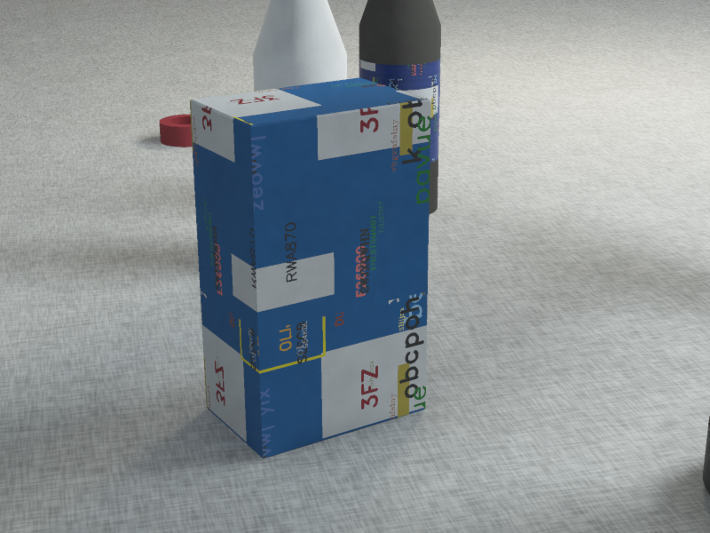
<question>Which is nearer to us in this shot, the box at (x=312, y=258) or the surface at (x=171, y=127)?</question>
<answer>the box at (x=312, y=258)</answer>
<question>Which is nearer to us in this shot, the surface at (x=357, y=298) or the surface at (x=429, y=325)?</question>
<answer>the surface at (x=357, y=298)</answer>
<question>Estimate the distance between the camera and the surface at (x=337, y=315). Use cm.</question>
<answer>54.2 centimetres</answer>
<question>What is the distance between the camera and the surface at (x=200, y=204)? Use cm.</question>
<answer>55.0 centimetres</answer>
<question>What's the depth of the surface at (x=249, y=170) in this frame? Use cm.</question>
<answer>49.8 centimetres</answer>
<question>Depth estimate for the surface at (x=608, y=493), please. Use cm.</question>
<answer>51.5 centimetres</answer>
